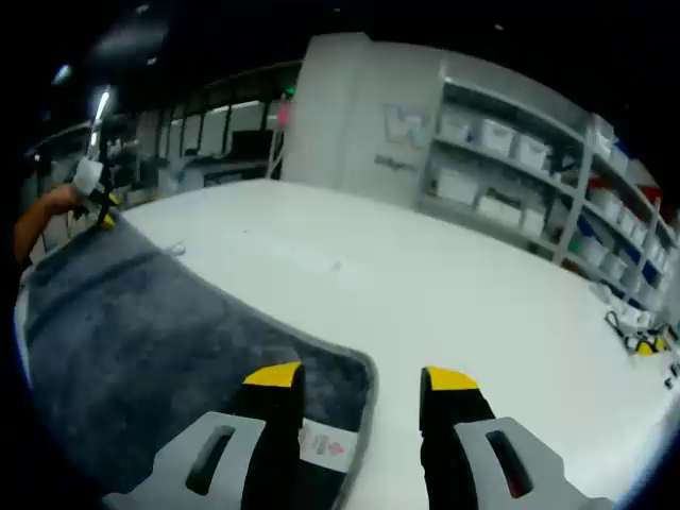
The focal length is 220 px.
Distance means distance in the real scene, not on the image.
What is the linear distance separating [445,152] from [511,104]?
0.940 m

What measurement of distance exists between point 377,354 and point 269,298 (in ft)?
0.447

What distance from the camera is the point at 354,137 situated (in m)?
2.233

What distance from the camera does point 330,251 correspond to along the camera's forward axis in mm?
386

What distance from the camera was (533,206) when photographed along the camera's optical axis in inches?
66.33

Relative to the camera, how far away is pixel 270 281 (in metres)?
0.275

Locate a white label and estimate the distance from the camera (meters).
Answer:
(324, 441), 0.112 meters

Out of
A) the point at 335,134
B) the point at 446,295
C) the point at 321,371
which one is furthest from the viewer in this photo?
the point at 335,134

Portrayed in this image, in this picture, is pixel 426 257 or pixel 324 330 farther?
pixel 426 257

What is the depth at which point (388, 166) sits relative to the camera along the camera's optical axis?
7.559 feet

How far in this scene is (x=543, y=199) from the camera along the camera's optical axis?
177.8 centimetres

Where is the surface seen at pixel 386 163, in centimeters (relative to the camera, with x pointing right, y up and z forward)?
(35.0, 112.2, 229.8)

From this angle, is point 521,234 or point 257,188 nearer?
point 257,188

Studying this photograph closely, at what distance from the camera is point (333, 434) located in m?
0.118

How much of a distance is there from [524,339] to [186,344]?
403mm

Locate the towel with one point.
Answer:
(138, 340)

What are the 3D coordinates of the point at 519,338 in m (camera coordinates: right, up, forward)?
(0.229, -0.103, 0.241)

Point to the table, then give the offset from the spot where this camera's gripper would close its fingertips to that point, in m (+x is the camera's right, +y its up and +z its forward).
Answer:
(446, 287), offset (0.136, 0.019, 0.212)

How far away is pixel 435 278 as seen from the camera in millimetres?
360

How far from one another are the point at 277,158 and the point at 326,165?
605mm
